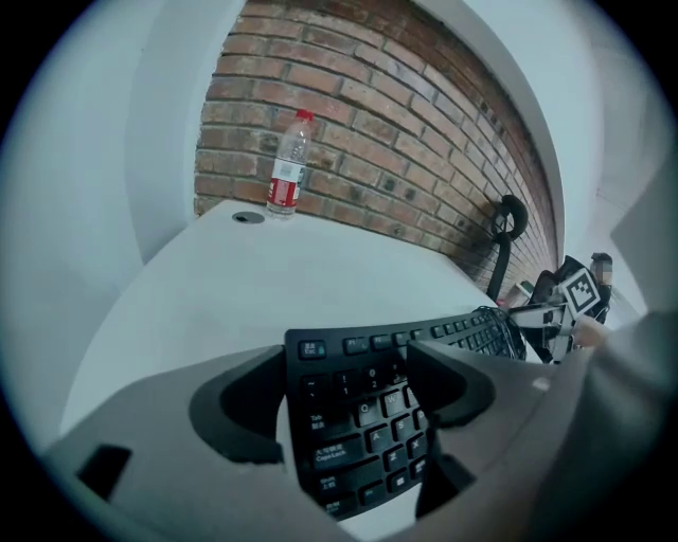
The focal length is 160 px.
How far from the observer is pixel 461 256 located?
660 mm

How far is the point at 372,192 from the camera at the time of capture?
415mm

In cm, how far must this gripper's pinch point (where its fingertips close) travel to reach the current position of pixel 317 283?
11.6

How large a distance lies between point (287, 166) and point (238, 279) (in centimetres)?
22.9

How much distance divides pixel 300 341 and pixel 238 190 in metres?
0.409

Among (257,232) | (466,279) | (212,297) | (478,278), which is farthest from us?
(478,278)

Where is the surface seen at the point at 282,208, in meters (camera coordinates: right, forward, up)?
(-0.126, 0.309, 0.125)

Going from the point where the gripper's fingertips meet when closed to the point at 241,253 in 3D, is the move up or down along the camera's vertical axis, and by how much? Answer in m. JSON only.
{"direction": "up", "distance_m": 0.075}

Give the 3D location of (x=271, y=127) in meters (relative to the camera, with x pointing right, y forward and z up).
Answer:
(-0.159, 0.272, 0.315)

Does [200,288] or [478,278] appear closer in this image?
[200,288]

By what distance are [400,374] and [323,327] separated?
0.087 meters

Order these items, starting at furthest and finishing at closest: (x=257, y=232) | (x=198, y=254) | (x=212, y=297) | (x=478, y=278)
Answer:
(x=478, y=278), (x=257, y=232), (x=198, y=254), (x=212, y=297)

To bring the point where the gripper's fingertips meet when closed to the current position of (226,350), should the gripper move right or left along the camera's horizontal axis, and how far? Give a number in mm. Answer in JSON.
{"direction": "left", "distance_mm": 103}

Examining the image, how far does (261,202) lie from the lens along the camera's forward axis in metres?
0.366

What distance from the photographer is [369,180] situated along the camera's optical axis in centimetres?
39.3

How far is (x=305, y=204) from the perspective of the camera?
39.9 centimetres

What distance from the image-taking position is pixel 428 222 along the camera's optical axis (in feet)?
1.678

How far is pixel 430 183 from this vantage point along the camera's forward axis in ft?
1.402

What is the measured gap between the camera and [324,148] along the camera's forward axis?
12.87 inches

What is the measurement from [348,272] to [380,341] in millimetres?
156

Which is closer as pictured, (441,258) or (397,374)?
(397,374)

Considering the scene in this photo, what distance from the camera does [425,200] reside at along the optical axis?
0.459m

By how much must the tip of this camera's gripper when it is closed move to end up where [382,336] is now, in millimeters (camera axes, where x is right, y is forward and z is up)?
(22, 3, 3)

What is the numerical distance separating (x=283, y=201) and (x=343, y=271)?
0.191 m

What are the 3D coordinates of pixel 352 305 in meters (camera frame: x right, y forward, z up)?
(0.012, 0.201, -0.047)

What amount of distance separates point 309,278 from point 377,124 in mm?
402

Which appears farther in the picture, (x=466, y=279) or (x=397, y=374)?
(x=466, y=279)
